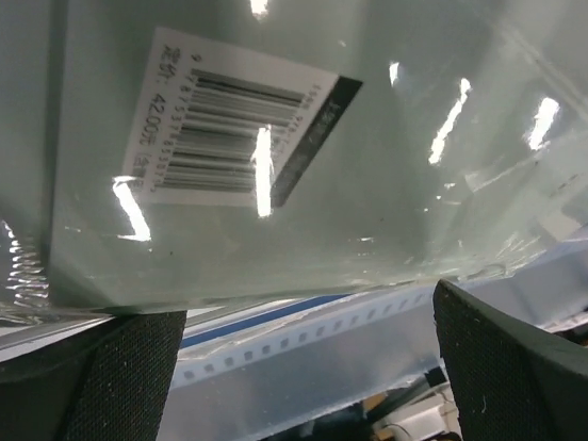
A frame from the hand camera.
Is the spot at (231, 433) more remote from the camera than the spot at (67, 170)?
1: Yes
2: No
1
The spot at (511, 182) nearer to the lens than the spot at (413, 390)?
1: Yes
2: No
1
Do you think the spot at (181, 358) or the spot at (584, 419) is closer to the camera?
1: the spot at (181, 358)
2: the spot at (584, 419)
2
Where along the depth axis is the spot at (389, 397), counting from the camera?
1: 137.4 cm
2: 80.4 cm
3: 47.1 cm
2
How far is the spot at (413, 390) away from the spot at (181, 358)?
1: 113.7 cm
2: 59.6 cm
2
